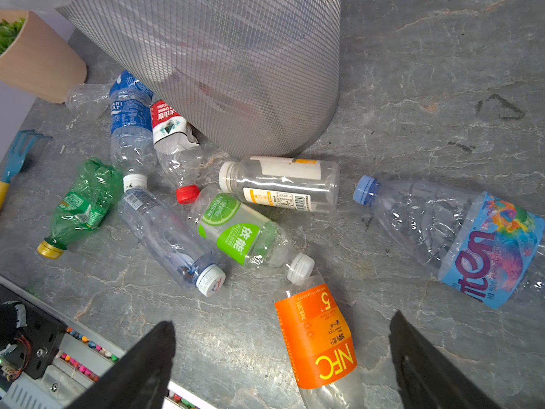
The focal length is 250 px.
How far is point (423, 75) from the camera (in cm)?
34.5
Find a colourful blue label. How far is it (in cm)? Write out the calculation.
Pixel: (487, 267)
Edge pixels: (469, 295), (516, 206)
Apparent size = √((516 − 469)² + (295 − 206)²) = 101 px
Actual size ≈ 8.7 cm
Distance = focal length × actual size / apparent size = 250 × 8.7 / 101 = 21.5 cm
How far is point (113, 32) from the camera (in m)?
0.165
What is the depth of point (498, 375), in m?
0.239
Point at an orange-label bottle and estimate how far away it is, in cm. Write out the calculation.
Pixel: (317, 334)
Edge pixels: (285, 345), (348, 327)
Apparent size = √((348 − 285)² + (345 − 327)²) = 66 px
Actual size ≈ 6.4 cm
Distance = focal length × actual size / apparent size = 250 × 6.4 / 66 = 24.2 cm
